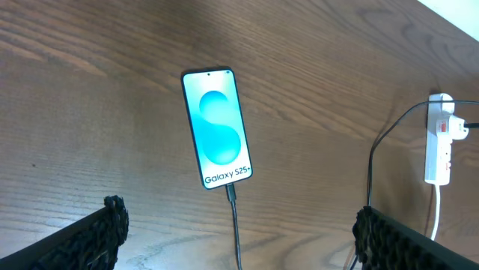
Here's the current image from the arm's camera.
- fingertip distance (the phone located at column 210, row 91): 25 centimeters
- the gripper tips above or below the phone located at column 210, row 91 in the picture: below
